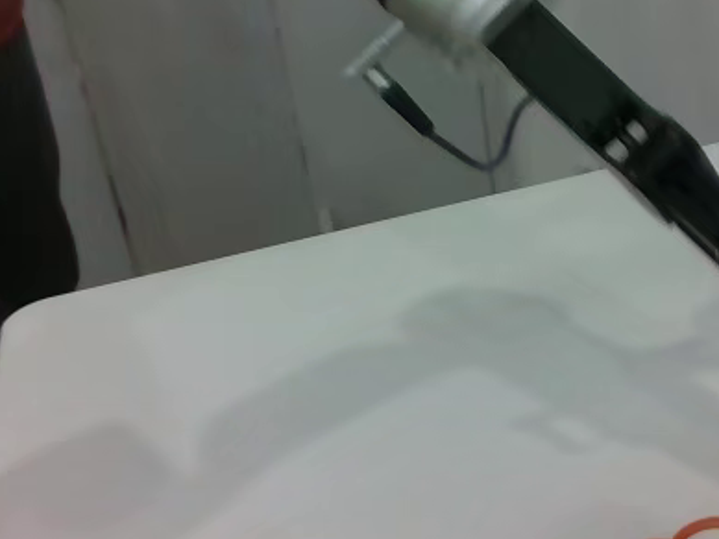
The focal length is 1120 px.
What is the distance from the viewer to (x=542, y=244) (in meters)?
0.733

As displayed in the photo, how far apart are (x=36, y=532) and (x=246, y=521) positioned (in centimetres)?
10.0

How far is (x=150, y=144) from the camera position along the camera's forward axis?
6.768ft

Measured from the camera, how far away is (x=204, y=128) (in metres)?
2.051

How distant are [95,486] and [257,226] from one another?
1.603 meters

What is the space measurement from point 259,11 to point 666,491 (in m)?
1.573

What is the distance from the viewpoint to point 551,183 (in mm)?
821

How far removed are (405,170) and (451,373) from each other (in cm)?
153.3

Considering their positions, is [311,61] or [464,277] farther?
[311,61]

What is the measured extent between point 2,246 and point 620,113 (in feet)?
3.936

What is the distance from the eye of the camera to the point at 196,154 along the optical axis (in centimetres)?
207.6

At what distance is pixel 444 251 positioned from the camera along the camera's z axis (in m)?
0.744

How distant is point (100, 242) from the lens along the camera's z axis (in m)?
2.153

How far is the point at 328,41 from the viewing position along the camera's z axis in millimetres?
1981

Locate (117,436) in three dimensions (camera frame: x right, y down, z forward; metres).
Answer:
(-0.127, 0.088, 0.606)

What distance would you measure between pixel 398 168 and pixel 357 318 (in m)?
1.460

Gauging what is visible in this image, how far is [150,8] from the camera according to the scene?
1.932 metres

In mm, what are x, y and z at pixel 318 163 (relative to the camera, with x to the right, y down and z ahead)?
(-76, -200, 2103)

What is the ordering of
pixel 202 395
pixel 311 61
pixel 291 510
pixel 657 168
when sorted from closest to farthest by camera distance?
pixel 657 168 → pixel 291 510 → pixel 202 395 → pixel 311 61

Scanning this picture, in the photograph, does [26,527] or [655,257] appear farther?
[655,257]

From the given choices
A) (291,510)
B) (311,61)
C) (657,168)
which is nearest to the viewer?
(657,168)

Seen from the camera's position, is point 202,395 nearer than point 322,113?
Yes

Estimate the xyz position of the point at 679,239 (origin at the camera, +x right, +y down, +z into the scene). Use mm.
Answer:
(207, -20, 715)
